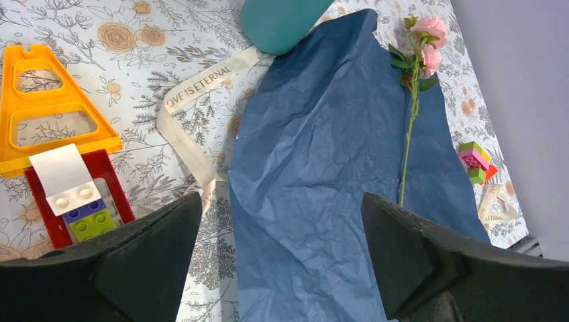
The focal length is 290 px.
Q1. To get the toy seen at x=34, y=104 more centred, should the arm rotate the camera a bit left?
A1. yes

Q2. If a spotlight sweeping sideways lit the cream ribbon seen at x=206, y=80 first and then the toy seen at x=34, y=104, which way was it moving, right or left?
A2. left

